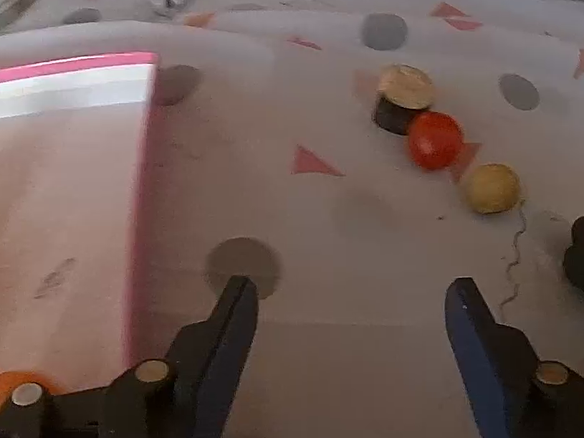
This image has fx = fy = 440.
1. Say right or left: which way should the pink tray at (24,163) move to be centred horizontally in this photo?
right
2. Toward which side of the frame must the red tomato at (434,133) be moved to get to the pink tray at (24,163)? Say left or right.
left
3. Does the red tomato at (434,133) have a width above 4 centimetres? Return a boolean.
false
